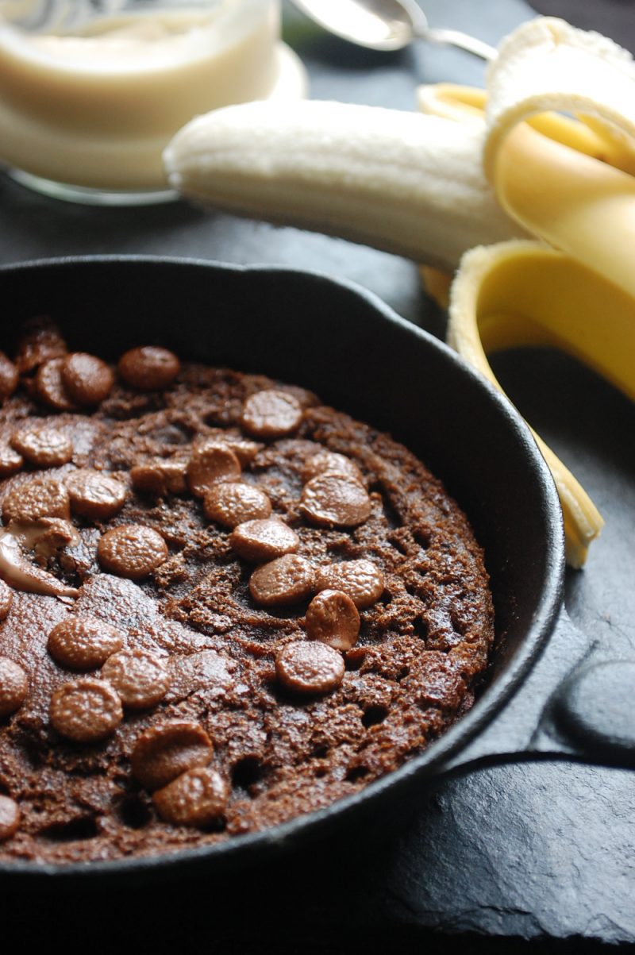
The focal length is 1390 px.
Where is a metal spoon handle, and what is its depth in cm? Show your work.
Location: (459, 41)
Endpoints: (417, 28), (495, 52)
Size in the image = sqrt((495 - 417)**2 + (52 - 28)**2) = 82 px
Physical size ~ 2.6 cm
Distance = focal length * physical size / size in the image = 1390 * 2.6 / 82 = 44.1 cm
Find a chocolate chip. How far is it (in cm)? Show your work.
Location: (169, 752)
Endpoints: (132, 770), (206, 733)
Size in the image = sqrt((206 - 132)**2 + (770 - 733)**2) = 83 px
Physical size ~ 1.6 cm
Distance = focal length * physical size / size in the image = 1390 * 1.6 / 83 = 26.8 cm
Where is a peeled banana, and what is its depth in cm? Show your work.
Location: (344, 175)
Endpoints: (172, 141), (525, 230)
Size in the image = sqrt((525 - 172)**2 + (230 - 141)**2) = 364 px
Physical size ~ 9.3 cm
Distance = focal length * physical size / size in the image = 1390 * 9.3 / 364 = 35.5 cm
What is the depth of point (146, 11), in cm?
39.7
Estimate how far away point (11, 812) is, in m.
0.260
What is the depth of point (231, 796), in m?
0.265
